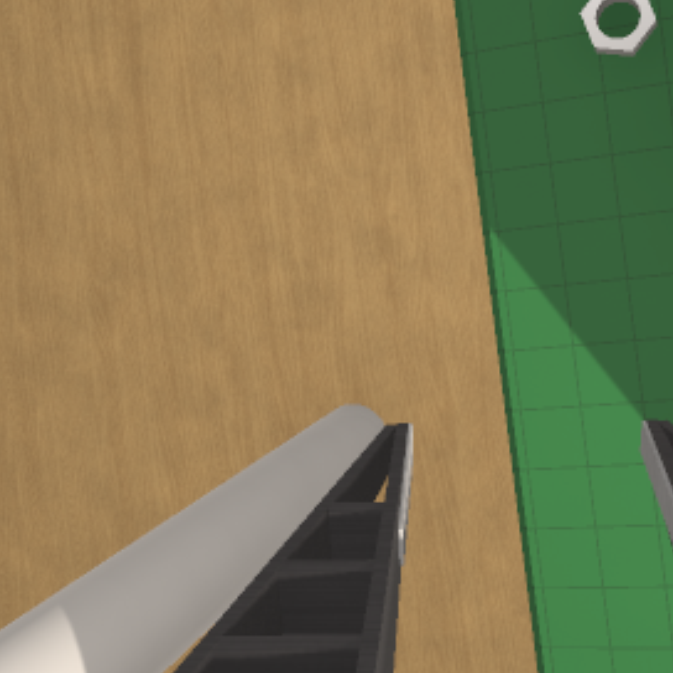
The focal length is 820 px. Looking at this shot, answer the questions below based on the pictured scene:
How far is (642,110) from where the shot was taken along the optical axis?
0.15 meters

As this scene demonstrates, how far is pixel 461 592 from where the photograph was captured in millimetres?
1054

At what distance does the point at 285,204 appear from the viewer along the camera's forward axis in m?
1.06

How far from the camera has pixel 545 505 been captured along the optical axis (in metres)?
0.18

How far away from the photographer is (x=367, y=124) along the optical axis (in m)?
1.00

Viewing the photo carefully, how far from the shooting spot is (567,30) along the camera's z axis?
6.20 inches

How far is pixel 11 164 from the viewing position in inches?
47.54

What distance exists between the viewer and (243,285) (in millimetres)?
1100
